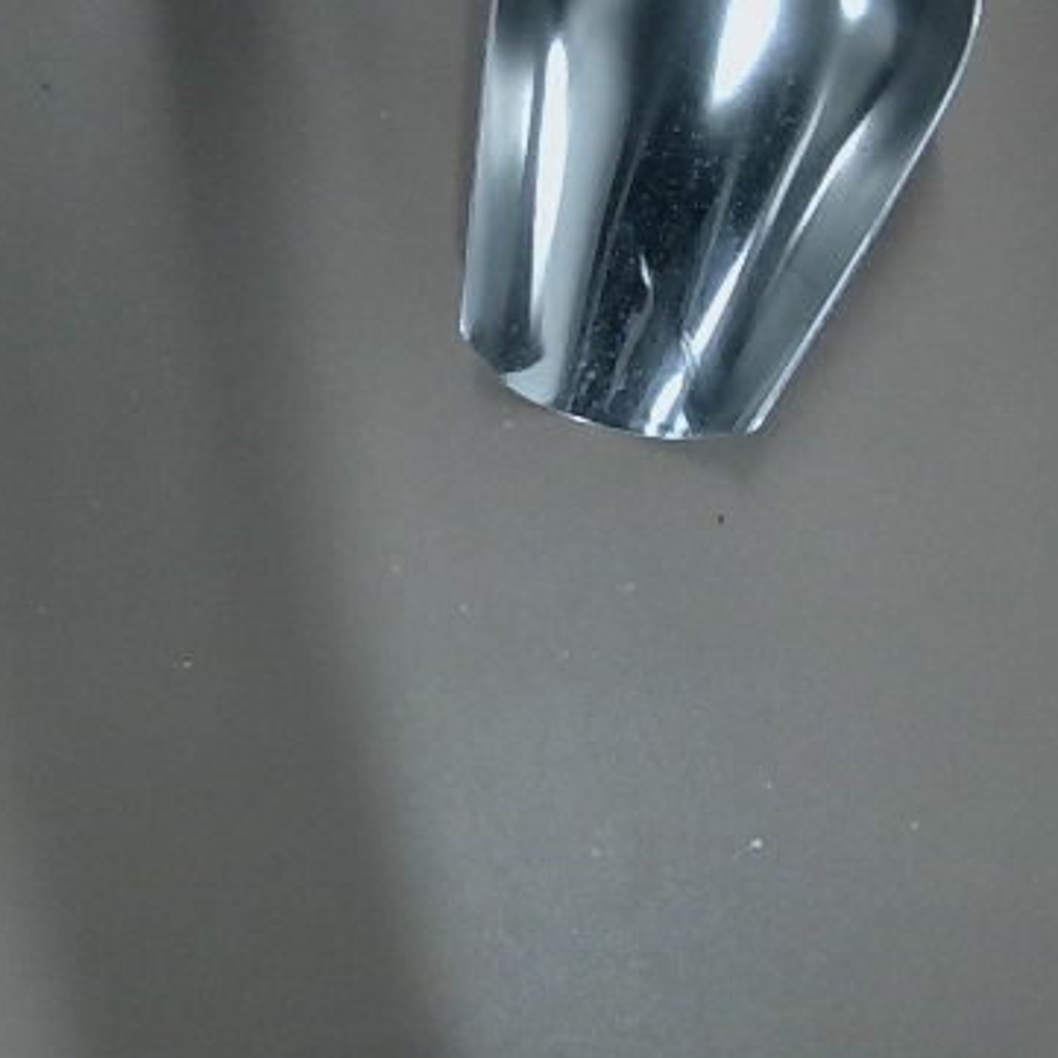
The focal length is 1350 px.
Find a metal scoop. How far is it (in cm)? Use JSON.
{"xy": [719, 101], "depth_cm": 29.0}
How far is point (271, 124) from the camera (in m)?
0.313
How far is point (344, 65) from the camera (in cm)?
31.2
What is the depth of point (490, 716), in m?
0.324
